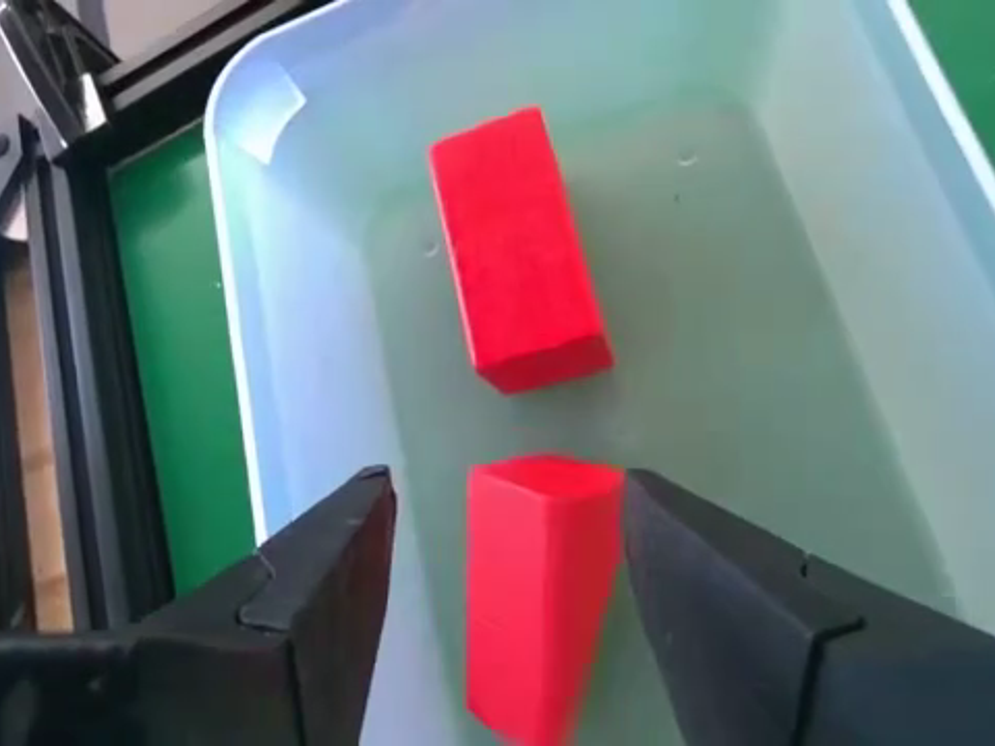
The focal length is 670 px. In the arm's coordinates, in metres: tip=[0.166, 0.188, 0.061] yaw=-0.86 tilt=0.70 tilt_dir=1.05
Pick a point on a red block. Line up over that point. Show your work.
Red block: pixel (544, 570)
Where the gripper would land: (540, 516)
Gap right in the picture ≈ 0.000 m
Gap up in the picture ≈ -0.011 m
Picture right, in the arm's axes = (cos(yaw), sin(yaw)) = (cos(-0.86), sin(-0.86)) = (0.652, -0.758)
Picture up, in the arm's axes = (-sin(yaw), cos(yaw)) = (0.758, 0.652)
Move = gap right × picture right + gap up × picture up = 0.000 × (0.652, -0.758) + (-0.011) × (0.758, 0.652) = (-0.008, -0.007) m
New position = tip + move = (0.166, 0.188) + (-0.008, -0.007) = (0.158, 0.181) m
Length of the move = √((-0.008)² + (-0.007)²) = 0.011 m
Lined up before the move (within 0.02 m)? 0.011 < 0.02, so yes
